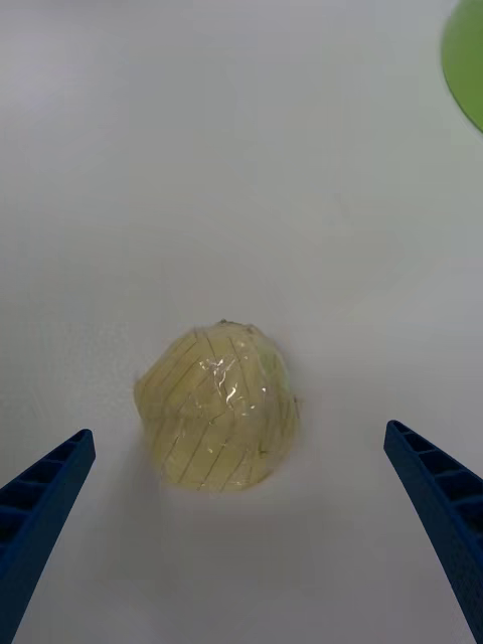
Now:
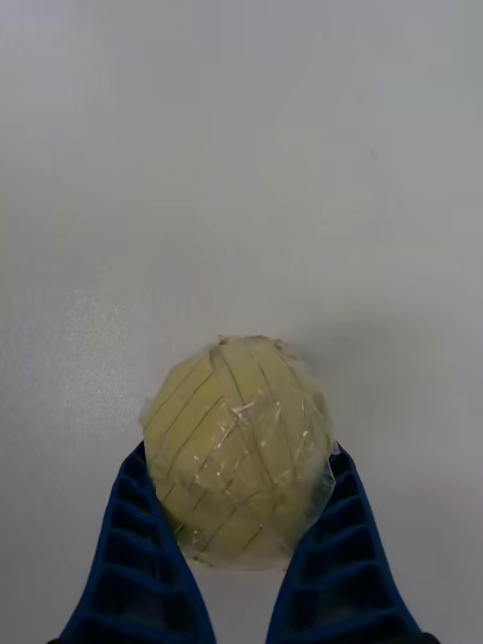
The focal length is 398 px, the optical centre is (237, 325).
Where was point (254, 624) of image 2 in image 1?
[243, 566]
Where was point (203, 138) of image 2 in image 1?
[204, 182]
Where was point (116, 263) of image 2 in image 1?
[135, 278]
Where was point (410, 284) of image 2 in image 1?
[368, 295]
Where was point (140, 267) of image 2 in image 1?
[154, 281]
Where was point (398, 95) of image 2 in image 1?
[357, 149]
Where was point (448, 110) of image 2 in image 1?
[396, 160]
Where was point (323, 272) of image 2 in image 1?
[298, 285]
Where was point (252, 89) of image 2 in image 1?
[242, 145]
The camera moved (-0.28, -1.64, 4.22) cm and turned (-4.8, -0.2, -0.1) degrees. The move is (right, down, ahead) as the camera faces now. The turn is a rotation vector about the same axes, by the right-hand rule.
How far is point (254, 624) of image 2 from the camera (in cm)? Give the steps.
Same point in image 1: (243, 566)
Lens distortion: too large to triangulate
Depth by eye ~ 14.5 cm
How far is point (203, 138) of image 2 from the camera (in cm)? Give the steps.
Same point in image 1: (204, 182)
Lens distortion: small
With the camera's turn undone = (204, 182) rotated by (4.8, 0.2, 0.1) degrees = (205, 143)
Shift in y = 143 - 138 = 5 px, too small to triangulate
Depth by eye ~ 17.5 cm
